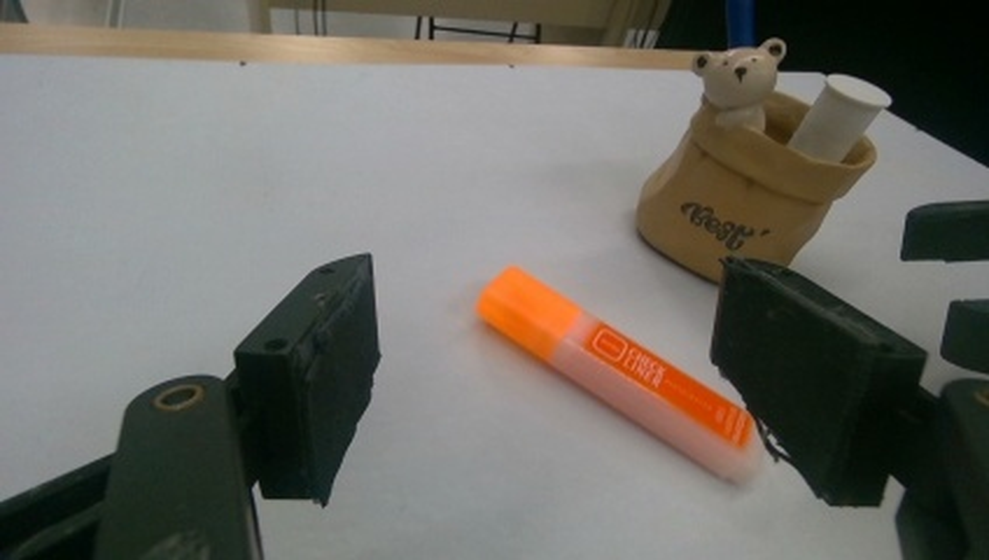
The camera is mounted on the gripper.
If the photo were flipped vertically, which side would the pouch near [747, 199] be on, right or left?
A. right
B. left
A
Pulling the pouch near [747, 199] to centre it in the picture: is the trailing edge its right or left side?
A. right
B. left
A
